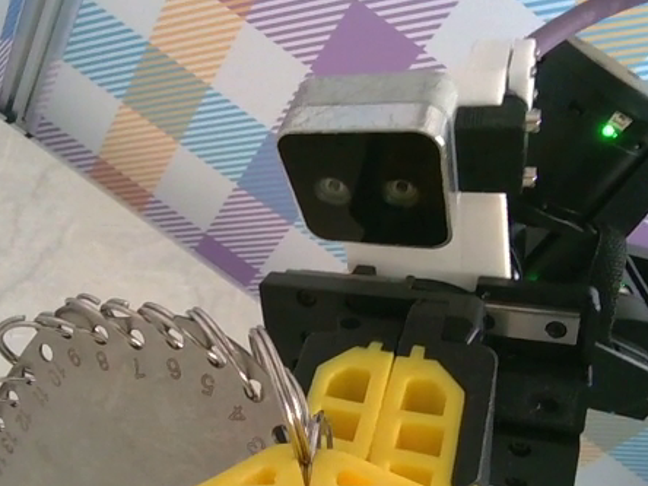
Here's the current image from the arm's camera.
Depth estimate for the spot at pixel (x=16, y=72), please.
69.2 cm
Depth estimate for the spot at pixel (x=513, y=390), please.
17.3 cm
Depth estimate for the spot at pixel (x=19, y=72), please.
69.2 cm
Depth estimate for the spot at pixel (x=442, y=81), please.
13.6 cm
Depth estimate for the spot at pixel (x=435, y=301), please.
16.5 cm
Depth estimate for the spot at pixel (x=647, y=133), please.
19.9 cm
